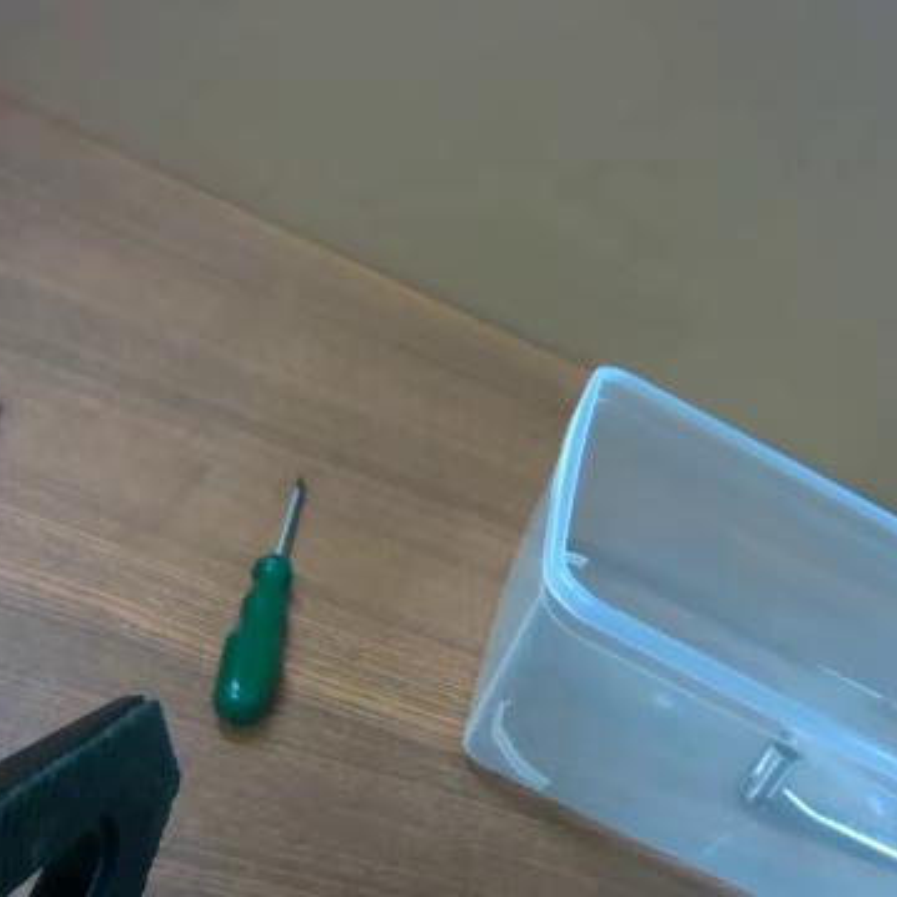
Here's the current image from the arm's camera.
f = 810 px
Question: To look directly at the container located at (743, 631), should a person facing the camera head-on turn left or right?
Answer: left

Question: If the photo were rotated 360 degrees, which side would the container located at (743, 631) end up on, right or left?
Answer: right

